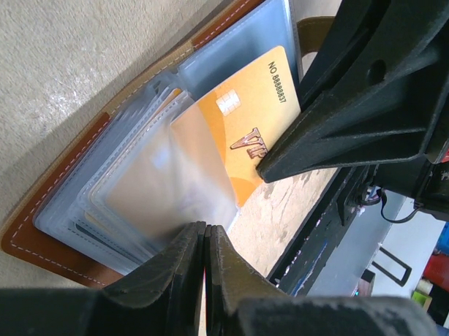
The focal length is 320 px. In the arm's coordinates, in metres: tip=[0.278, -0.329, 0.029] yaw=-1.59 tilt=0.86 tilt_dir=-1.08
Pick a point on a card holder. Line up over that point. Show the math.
Card holder: at (26, 244)
Going straight down, the gripper lands at: (168, 208)
Gap right in the image ≈ -0.066 m
Gap up in the image ≈ 0.020 m (measured in the arm's xy plane; from this camera angle, the point appears below the landing spot)
Image right, in the arm's axes = (cos(yaw), sin(yaw)) = (cos(-1.59), sin(-1.59)) = (-0.019, -1.000)
Image up, in the arm's axes = (-sin(yaw), cos(yaw)) = (1.000, -0.019)
Move = gap right × image right + gap up × image up = -0.066 × (-0.019, -1.000) + 0.020 × (1.000, -0.019) = (0.021, 0.066) m
New position = tip + move = (0.278, -0.329) + (0.021, 0.066) = (0.299, -0.263) m
Length of the move = √(0.021² + 0.066²) = 0.069 m
Lined up to begin with (within 0.02 m)? 0.069 ≥ 0.02, so no
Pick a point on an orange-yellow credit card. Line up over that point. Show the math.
Orange-yellow credit card: at (250, 109)
Going straight down, the gripper lands at: (168, 208)
Gap right in the image ≈ 0.022 m
Gap up in the image ≈ 0.054 m
Image right, in the arm's axes = (cos(yaw), sin(yaw)) = (cos(-1.59), sin(-1.59)) = (-0.019, -1.000)
Image up, in the arm's axes = (-sin(yaw), cos(yaw)) = (1.000, -0.019)
Move = gap right × image right + gap up × image up = 0.022 × (-0.019, -1.000) + 0.054 × (1.000, -0.019) = (0.054, -0.023) m
New position = tip + move = (0.278, -0.329) + (0.054, -0.023) = (0.332, -0.352) m
Length of the move = √(0.054² + (-0.023)²) = 0.059 m
Lined up to begin with (within 0.02 m)? 0.059 ≥ 0.02, so no
